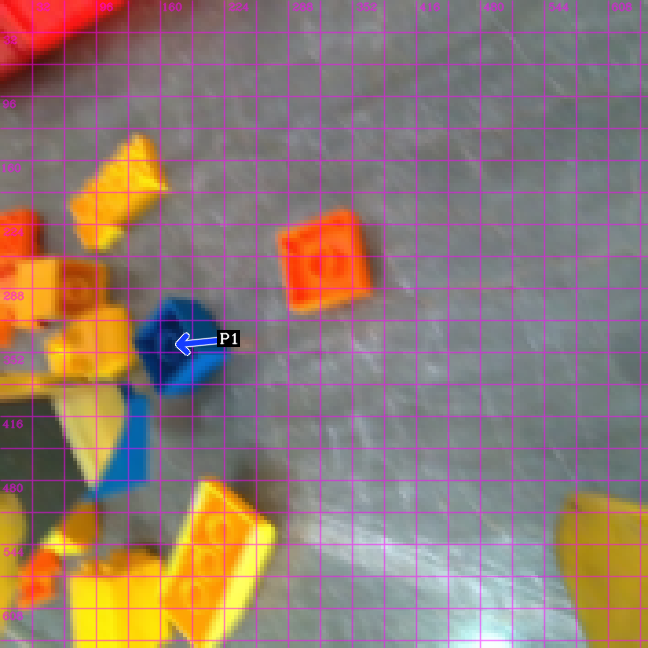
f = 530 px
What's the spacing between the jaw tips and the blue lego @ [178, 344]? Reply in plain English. Measured from the fingertips, the blue lego @ [178, 344] is 14.5 centimetres away.
